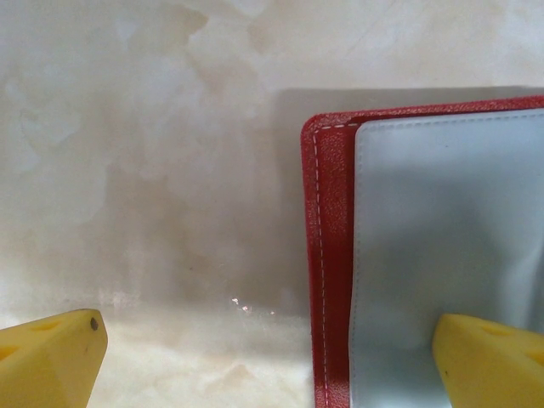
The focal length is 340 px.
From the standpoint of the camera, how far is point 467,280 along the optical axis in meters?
0.09

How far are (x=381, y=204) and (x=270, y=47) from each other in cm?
5.1

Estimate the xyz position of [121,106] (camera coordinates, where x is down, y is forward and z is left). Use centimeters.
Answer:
(-3.0, 9.9, 4.3)

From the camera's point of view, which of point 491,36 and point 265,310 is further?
point 265,310

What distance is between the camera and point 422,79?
85 mm

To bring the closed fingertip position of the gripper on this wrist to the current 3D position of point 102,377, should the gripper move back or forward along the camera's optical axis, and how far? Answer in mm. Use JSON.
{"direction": "forward", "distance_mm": 25}

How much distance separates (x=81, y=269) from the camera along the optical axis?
0.11m

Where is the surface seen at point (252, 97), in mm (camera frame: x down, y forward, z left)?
(-30, 93, 4)

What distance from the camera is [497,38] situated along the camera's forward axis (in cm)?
8.1

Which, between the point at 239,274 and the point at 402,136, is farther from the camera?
the point at 239,274

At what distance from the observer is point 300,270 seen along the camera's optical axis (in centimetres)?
10.0

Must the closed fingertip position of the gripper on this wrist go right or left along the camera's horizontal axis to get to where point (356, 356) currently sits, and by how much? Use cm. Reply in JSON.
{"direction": "right", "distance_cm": 2.6}

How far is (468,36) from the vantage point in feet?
0.27

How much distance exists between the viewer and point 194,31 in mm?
92

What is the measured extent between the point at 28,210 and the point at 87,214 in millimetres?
22

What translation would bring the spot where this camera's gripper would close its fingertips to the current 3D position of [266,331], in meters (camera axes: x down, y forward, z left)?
(0.005, 0.012, 0.001)

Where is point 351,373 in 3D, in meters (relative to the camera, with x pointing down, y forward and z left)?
(0.051, 0.102, -0.026)

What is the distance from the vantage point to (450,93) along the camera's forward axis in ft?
0.28

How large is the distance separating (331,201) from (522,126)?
0.159 feet

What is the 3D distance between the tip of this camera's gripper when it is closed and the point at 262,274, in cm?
1.6

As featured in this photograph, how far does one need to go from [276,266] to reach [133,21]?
82 millimetres

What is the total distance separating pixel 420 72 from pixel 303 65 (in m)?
0.03

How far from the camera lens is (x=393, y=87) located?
87 mm

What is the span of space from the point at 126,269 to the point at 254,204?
4.9 centimetres
